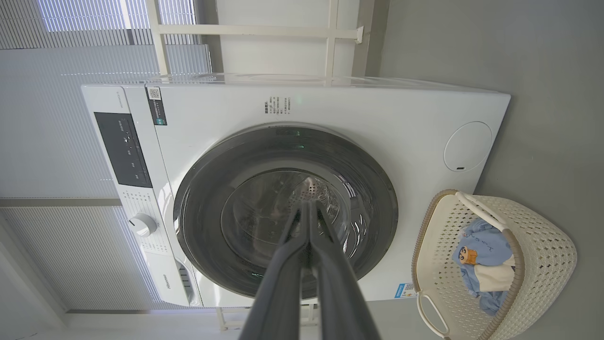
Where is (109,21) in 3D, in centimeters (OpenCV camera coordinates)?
(-91.3, -70.7, 106.8)

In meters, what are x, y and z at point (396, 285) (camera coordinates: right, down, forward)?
(0.257, 0.314, 0.635)

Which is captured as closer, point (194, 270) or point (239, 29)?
point (194, 270)

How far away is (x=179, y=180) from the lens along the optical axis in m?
0.46

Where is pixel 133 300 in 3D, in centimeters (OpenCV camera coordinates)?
(-137.6, 106.5, 187.8)

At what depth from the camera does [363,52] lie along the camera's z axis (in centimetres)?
107.6

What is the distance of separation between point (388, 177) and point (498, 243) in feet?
0.67

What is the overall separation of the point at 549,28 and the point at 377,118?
1.022 feet

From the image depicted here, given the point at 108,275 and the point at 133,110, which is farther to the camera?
the point at 108,275

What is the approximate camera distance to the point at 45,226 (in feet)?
4.90

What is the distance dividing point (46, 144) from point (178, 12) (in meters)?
1.10

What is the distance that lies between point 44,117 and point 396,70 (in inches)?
72.07

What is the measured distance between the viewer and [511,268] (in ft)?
1.22

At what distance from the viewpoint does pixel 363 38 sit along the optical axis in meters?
1.07

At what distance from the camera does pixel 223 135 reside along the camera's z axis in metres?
0.42

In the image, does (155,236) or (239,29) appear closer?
(155,236)

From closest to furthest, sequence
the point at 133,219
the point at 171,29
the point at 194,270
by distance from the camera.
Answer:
the point at 133,219 < the point at 194,270 < the point at 171,29

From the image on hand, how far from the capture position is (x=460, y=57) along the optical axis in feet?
1.88

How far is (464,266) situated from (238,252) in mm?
485

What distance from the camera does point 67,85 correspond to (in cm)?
117.2

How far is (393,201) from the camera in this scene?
18.43 inches

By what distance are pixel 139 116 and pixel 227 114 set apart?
0.501 ft

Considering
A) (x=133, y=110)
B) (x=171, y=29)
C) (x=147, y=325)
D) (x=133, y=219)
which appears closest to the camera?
(x=133, y=110)
